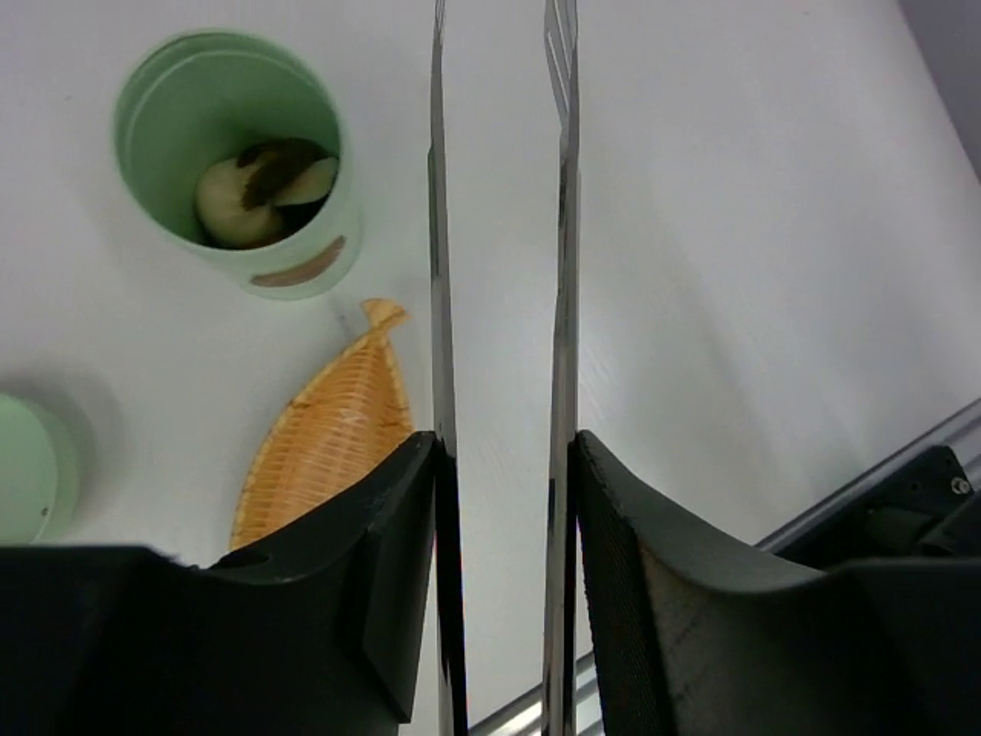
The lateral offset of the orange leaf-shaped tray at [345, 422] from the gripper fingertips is 110 mm left.
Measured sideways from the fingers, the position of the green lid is 304 mm left.
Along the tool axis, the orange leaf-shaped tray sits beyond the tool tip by 160 mm.
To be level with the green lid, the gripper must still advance 117 mm.
